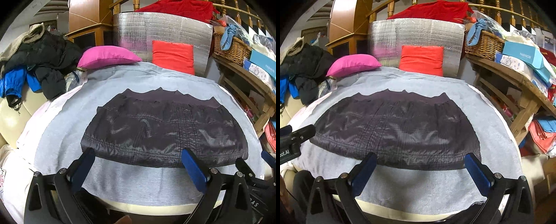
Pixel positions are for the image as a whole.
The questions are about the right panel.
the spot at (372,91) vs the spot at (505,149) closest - the spot at (505,149)
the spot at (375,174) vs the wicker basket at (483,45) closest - the spot at (375,174)
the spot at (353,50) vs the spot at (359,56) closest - the spot at (359,56)
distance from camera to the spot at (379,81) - 25.2 inches
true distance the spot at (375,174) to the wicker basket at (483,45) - 34.8 inches
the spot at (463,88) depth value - 26.4 inches
